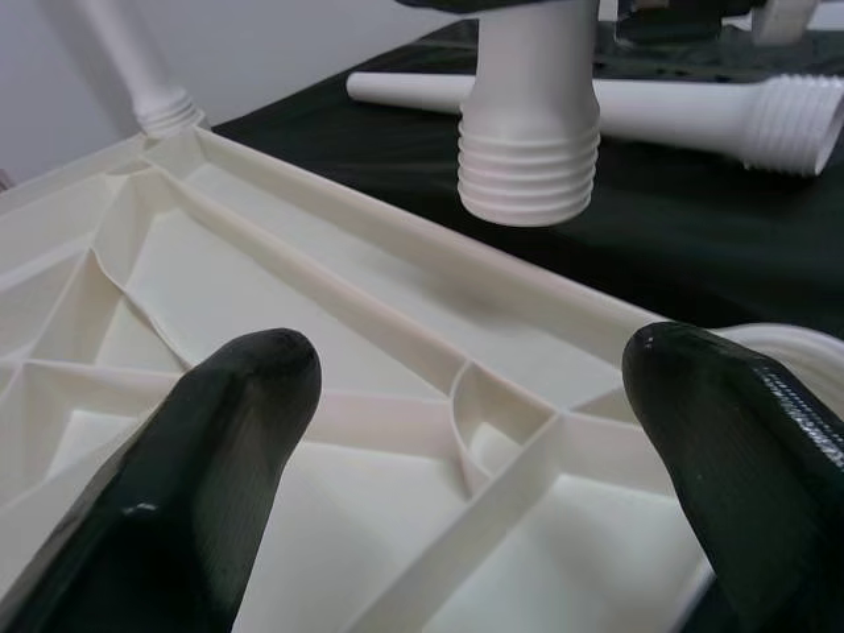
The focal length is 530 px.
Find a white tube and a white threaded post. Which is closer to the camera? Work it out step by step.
White tube: pixel (133, 58), depth ≈ 41.8 cm
White threaded post: pixel (529, 128), depth ≈ 16.7 cm
Comparison: 16.7 < 41.8
Closer to the camera: white threaded post
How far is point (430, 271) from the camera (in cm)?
24.0
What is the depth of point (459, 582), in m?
0.141
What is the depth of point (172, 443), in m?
0.061
